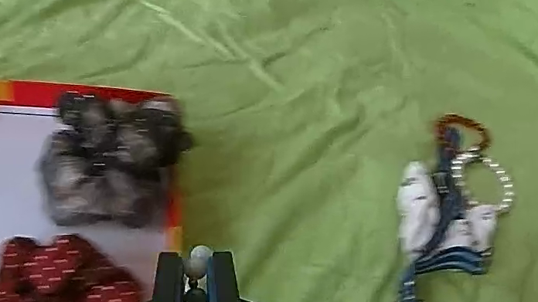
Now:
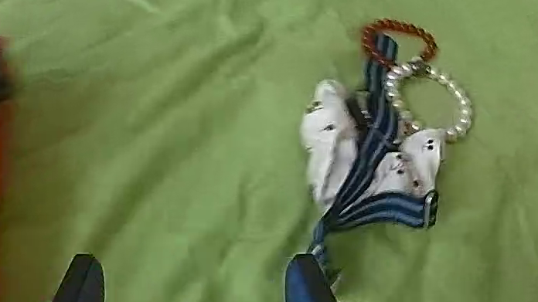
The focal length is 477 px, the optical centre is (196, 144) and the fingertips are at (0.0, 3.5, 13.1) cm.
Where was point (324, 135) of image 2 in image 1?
[416, 203]
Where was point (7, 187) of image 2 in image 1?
[176, 218]
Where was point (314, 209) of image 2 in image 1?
[403, 257]
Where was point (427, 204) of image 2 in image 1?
[483, 257]
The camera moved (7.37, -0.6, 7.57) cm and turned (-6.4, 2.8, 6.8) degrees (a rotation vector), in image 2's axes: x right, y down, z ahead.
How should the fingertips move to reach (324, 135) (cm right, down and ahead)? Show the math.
Match in image 1: (416, 203)
Lens distortion: too large to triangulate
Estimated depth: about 23.0 cm
Right of the camera = (x - centre x) * depth / focal length = (324 - 196) * 23.0 / 477 = 6.2 cm
Down from the camera = (y - centre y) * depth / focal length = (135 - 144) * 23.0 / 477 = -0.4 cm
Offset = (right, down, depth) - fingertips = (6.2, -0.4, 23.0) - (0.0, 3.5, 13.1) = (6.2, -3.9, 9.9) cm
Between the fingers? no
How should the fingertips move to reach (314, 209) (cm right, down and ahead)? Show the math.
Match in image 1: (403, 257)
Lens distortion: too large to triangulate
Estimated depth: about 23.7 cm
Right of the camera: about 6.0 cm
Down from the camera: about 3.4 cm
Offset = (right, down, depth) - fingertips = (6.0, 3.4, 23.7) - (0.0, 3.5, 13.1) = (6.0, -0.1, 10.6) cm
Between the fingers? no
